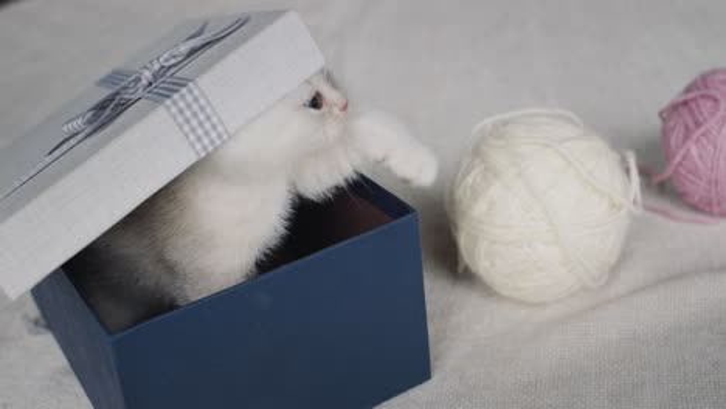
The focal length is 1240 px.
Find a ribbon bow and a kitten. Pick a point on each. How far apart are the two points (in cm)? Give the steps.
Ribbon bow: at (145, 81), depth ≈ 53.3 cm
Kitten: at (239, 205), depth ≈ 54.9 cm
Offset across the image ≈ 6.6 cm
Depth offset = 54.9 − 53.3 = 1.6 cm
Straight-line distance = √(offset across the image² + depth offset²) = √(6.6² + 1.6²) = 6.8 cm
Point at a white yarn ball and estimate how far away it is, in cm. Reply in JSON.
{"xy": [542, 205], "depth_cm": 59.6}
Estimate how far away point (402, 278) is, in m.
0.564
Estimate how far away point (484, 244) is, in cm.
61.3
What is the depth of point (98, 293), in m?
0.575
